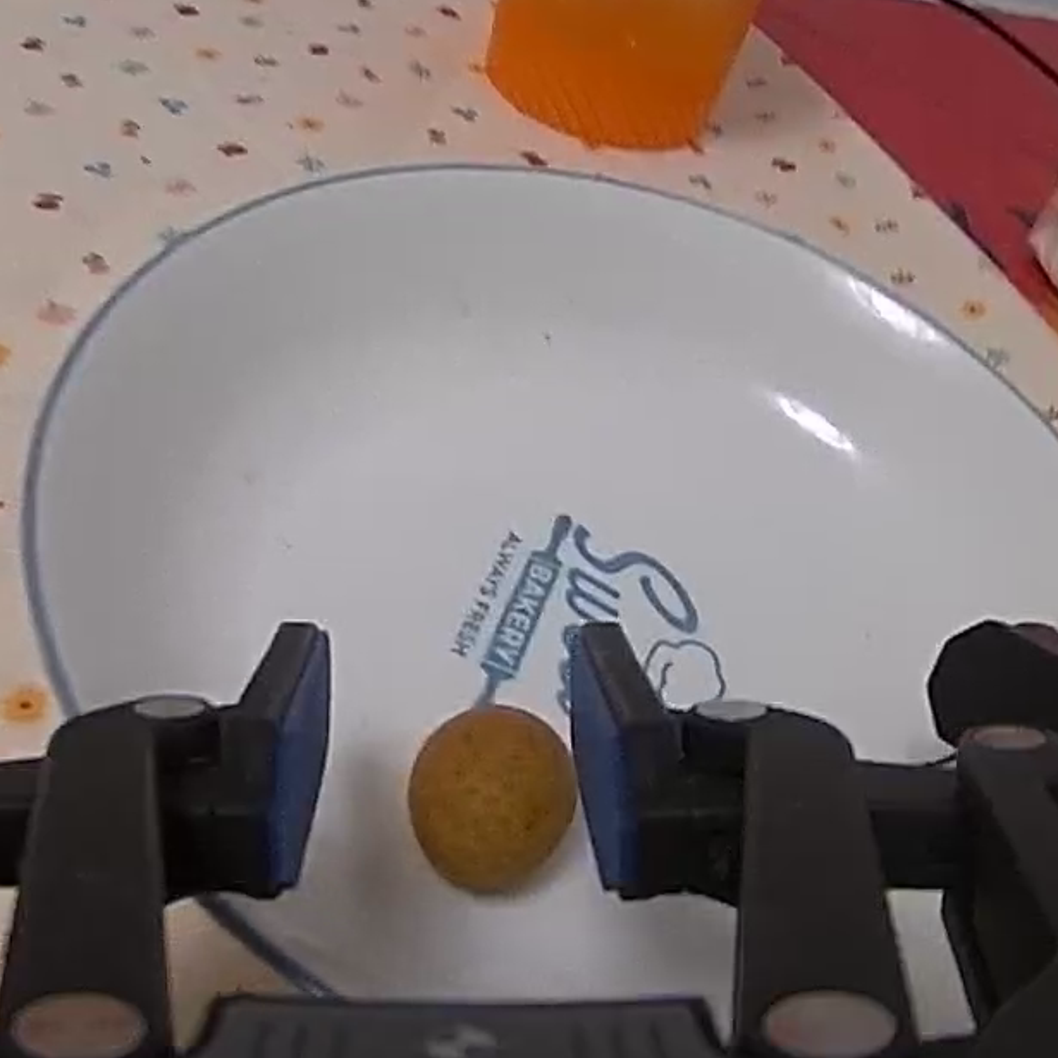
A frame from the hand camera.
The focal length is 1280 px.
> Is the plate or is the small yellow fruit the farther one from the camera?
the plate
> how wide the small yellow fruit is? [mm]
25 millimeters
